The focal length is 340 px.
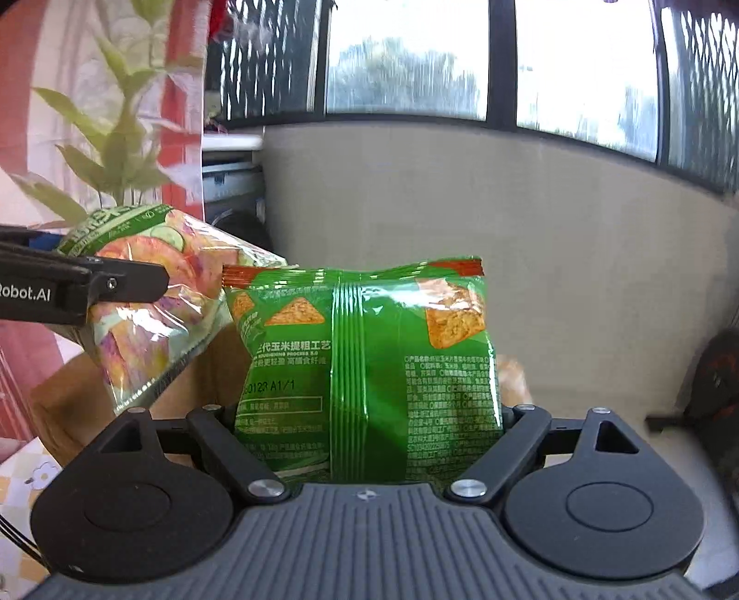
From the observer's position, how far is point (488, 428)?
8.9cm

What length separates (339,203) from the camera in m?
1.254

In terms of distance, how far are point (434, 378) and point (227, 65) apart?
190.2cm

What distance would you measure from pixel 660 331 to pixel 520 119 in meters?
1.039

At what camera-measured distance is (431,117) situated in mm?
1149

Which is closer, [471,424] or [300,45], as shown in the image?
[471,424]

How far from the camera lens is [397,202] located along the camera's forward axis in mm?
1199

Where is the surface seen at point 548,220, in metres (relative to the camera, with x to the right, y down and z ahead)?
(0.642, -0.299, 1.072)

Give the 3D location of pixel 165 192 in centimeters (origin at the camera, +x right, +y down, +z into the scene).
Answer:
(-39.0, -22.0, 56.3)

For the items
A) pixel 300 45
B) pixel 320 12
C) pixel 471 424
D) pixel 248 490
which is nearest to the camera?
pixel 248 490

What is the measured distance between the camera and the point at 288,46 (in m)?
1.238

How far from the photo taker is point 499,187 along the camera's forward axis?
3.556ft

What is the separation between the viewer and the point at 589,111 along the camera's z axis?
0.985 metres

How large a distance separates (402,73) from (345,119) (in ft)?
1.008

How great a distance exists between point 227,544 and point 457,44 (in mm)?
1509

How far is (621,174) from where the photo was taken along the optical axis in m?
0.922

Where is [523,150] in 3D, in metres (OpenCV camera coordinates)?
(0.538, -0.534, 1.014)

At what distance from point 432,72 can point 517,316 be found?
3.339ft

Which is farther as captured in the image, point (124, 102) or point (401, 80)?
point (401, 80)

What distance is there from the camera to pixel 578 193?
1003 mm

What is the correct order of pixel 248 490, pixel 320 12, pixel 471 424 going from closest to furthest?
pixel 248 490 < pixel 471 424 < pixel 320 12

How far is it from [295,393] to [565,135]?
4.531 ft
